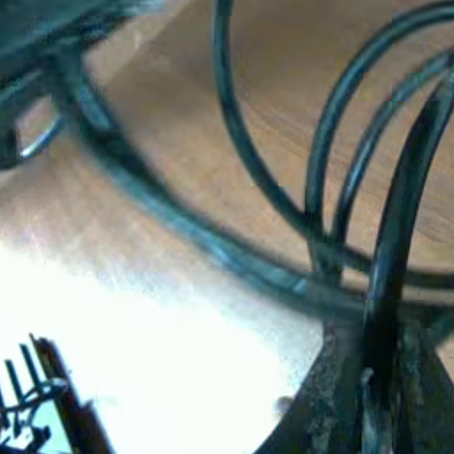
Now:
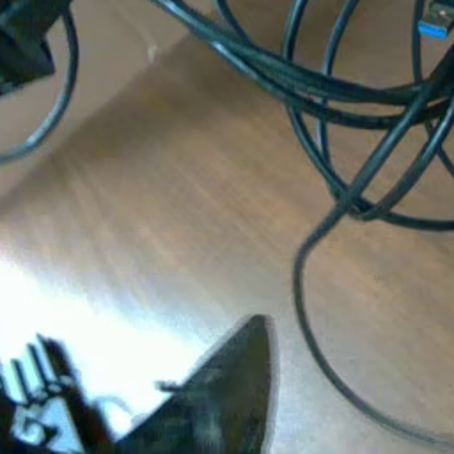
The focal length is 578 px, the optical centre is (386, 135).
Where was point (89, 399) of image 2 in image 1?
[81, 400]
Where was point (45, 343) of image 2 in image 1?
[37, 343]
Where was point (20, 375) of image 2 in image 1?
[12, 376]
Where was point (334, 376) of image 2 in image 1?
hidden
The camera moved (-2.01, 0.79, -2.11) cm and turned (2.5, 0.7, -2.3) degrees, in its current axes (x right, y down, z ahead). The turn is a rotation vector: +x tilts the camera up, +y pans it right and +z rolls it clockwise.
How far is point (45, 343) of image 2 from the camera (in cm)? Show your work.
Match in image 1: (37, 343)
Lens distortion: too large to triangulate
Depth by eye ≈ 60.3 cm
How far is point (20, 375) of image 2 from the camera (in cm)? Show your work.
Match in image 1: (12, 376)
Lens distortion: too large to triangulate
Depth by eye ≈ 57.1 cm
